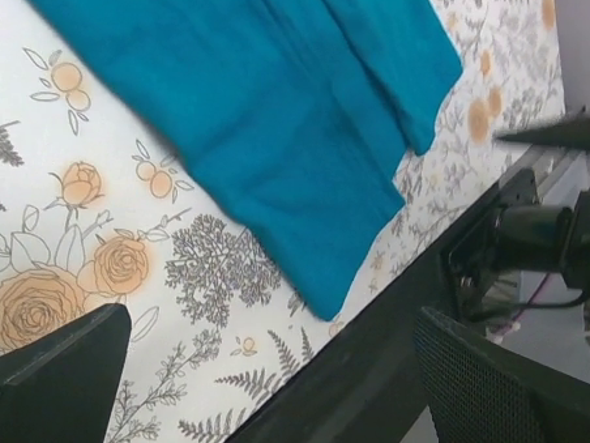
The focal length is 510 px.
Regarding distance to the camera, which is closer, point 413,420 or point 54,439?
point 54,439

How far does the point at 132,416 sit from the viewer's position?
0.230 m

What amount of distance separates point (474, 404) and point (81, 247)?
0.171 m

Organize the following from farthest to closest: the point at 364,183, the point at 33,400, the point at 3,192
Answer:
1. the point at 364,183
2. the point at 3,192
3. the point at 33,400

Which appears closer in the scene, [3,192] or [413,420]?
[3,192]

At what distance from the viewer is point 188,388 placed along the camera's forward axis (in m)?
0.253

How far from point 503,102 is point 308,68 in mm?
284

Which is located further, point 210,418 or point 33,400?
point 210,418

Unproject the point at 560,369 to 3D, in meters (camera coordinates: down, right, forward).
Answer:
(0.192, 0.345, 0.666)

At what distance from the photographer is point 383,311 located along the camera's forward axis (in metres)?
0.375

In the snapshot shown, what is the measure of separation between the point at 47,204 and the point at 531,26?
53.9 cm

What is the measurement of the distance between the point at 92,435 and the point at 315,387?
0.731 feet

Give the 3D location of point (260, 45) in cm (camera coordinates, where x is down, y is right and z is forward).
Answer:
(-9.5, -1.9, 28.2)

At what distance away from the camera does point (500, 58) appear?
50.8 centimetres

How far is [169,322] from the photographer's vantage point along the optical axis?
0.803ft

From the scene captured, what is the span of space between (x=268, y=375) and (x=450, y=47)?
0.980ft

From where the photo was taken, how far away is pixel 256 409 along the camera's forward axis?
28.7 centimetres

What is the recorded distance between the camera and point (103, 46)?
0.218 meters

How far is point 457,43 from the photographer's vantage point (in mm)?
446

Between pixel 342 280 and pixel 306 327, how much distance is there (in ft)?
0.133

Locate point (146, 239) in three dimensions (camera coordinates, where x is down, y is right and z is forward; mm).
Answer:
(9, -69, 236)

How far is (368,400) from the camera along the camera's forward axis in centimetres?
36.4

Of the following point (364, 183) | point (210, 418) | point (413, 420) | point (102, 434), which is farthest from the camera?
point (413, 420)
